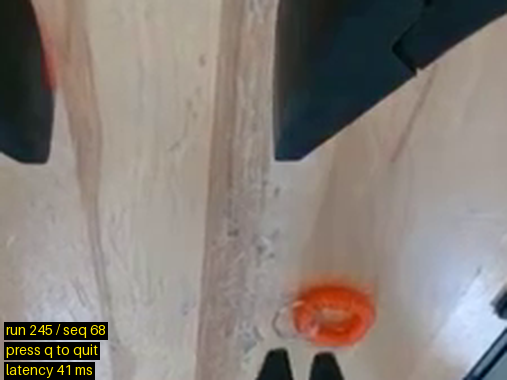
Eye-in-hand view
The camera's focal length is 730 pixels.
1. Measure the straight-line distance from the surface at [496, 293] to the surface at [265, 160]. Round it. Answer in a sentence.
Measured point to point, the surface at [496, 293] and the surface at [265, 160] are 0.18 m apart.
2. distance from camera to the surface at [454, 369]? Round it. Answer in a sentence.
From where the picture was taken, the surface at [454, 369] is about 0.47 m away.
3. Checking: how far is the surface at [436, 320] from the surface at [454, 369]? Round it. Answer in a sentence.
A straight line from the surface at [436, 320] to the surface at [454, 369] would be 0.08 m long.
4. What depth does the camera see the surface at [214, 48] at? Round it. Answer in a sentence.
The depth of the surface at [214, 48] is 0.22 m.
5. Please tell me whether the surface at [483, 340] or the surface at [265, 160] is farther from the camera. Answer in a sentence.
Of the surface at [483, 340] and the surface at [265, 160], the more remote from the camera is the surface at [483, 340].
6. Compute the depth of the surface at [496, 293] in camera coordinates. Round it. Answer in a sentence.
The scene depth at the surface at [496, 293] is 0.38 m.
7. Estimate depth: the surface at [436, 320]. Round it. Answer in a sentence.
The camera sees the surface at [436, 320] at a depth of 0.40 m.
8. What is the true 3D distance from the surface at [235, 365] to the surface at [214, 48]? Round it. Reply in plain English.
Straight-line distance, the surface at [235, 365] to the surface at [214, 48]: 0.24 m.
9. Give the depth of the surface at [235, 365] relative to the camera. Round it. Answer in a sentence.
From the lens, the surface at [235, 365] is about 0.41 m away.
